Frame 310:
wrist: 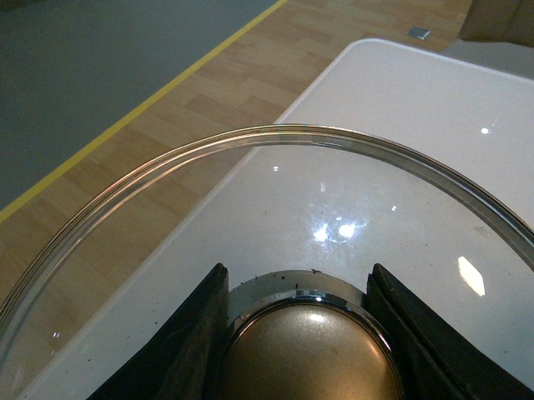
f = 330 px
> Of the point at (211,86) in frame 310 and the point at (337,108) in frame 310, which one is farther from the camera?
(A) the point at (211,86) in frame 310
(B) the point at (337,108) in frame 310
A
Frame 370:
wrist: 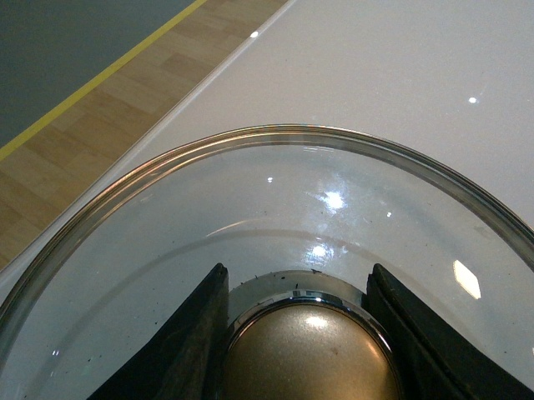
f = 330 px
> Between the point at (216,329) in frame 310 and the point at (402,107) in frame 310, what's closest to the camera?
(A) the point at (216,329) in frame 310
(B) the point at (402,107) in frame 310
A
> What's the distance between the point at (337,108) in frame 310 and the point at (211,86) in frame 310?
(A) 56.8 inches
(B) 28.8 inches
A
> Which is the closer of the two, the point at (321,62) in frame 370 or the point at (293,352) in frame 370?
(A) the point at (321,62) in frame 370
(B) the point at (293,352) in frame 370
B
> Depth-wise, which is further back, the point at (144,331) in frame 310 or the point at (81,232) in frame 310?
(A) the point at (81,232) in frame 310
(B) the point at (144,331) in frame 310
B
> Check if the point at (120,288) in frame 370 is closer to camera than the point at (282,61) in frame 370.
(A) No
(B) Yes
B
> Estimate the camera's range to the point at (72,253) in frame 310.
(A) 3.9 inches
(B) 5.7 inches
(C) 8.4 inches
B
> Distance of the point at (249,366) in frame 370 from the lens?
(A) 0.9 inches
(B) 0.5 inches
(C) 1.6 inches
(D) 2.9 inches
D
